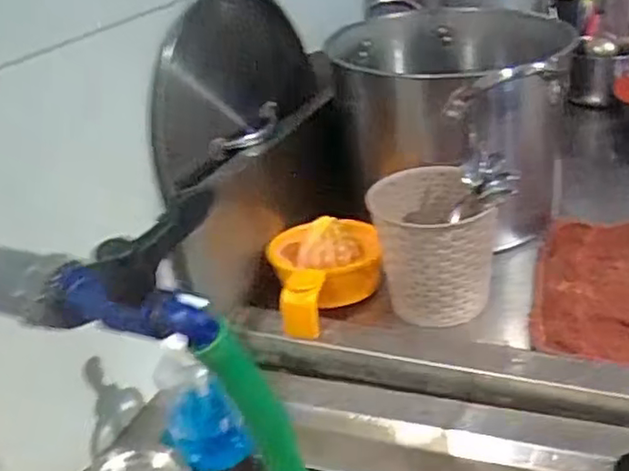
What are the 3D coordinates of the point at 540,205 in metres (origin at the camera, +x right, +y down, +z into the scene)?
(0.299, -0.040, 0.796)

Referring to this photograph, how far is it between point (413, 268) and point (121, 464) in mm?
316

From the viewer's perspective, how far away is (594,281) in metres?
0.71

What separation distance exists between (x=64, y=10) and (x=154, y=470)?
816 mm

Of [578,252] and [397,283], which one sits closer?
[397,283]

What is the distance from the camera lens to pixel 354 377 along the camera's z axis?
2.193 ft

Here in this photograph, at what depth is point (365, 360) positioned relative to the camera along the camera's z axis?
0.65 meters

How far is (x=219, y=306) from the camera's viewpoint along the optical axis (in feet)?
2.34

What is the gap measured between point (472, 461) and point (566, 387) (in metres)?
0.11

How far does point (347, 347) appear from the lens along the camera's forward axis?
0.66m

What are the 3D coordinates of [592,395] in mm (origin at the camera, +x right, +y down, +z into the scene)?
(255, 148, 544)

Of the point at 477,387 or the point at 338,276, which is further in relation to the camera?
the point at 338,276

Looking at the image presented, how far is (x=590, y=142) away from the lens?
113.2 cm

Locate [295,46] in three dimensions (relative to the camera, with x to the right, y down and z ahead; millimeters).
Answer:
(-20, -247, 847)

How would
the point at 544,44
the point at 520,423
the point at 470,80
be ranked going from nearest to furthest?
the point at 520,423, the point at 470,80, the point at 544,44

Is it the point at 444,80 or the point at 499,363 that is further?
the point at 444,80

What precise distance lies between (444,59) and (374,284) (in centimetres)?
44.5

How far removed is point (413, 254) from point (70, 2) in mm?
767

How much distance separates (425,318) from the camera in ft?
2.22

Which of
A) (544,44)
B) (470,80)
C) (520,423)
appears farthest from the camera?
(544,44)

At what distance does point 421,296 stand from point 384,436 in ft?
0.50

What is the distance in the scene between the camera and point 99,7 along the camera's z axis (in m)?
1.09

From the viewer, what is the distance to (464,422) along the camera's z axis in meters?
0.57
